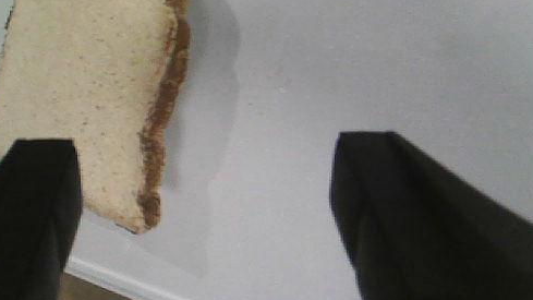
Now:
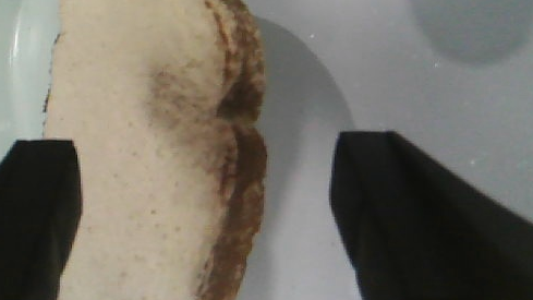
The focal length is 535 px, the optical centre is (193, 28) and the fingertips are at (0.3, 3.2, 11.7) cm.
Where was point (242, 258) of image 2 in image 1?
[172, 98]
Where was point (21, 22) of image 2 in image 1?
out of view
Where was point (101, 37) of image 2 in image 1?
out of view
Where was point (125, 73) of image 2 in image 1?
out of view
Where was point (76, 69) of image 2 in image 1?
out of view
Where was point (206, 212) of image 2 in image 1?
[155, 63]
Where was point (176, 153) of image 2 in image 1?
[133, 32]
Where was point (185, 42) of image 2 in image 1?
out of view
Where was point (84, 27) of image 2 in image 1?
out of view
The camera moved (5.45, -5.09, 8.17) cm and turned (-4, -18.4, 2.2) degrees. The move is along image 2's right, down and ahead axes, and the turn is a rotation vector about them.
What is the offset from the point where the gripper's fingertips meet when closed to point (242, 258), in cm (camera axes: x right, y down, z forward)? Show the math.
Match in image 1: (172, 98)
Lens distortion: small
Corrected for the turn = (172, 98) rotated by (4, 18.4, -2.2) degrees = (350, 59)
Parallax in y = 59 - 258 = -199 px
Pixels from centre = 59 - 28 = 31 px
Depth = (focal length * move down - pixels from centre * move ahead) / parallax = (535 * (-5.09) - 31 * 8.17) / (-199) = (-2723.15 - 253.27) / (-199) = -2976.42 / (-199) = 15.0 cm
Right of the camera = (x - centre x) * depth / focal length = (242 - 193) * 15.0 / 535 = 1.4 cm
Down from the camera = (y - centre y) * depth / focal length = (258 - 28) * 15.0 / 535 = 6.4 cm
Offset = (right, down, depth) - fingertips = (1.4, 6.4, 15.0) - (0.3, 3.2, 11.7) = (1.1, 3.2, 3.3) cm
Is that point where the fingertips would close? no
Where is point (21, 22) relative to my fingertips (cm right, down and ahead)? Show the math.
Match in image 1: out of view, so can't triangulate
Estimated depth: about 30.9 cm
Right of the camera = (x - centre x) * depth / focal length = (21 - 193) * 30.9 / 535 = -9.9 cm
Down from the camera = (y - centre y) * depth / focal length = (22 - 28) * 30.9 / 535 = -0.3 cm
Offset = (right, down, depth) - fingertips = (-9.9, -0.3, 30.9) - (0.3, 3.2, 11.7) = (-10.2, -3.5, 19.2) cm
Is that point where the fingertips would close? no
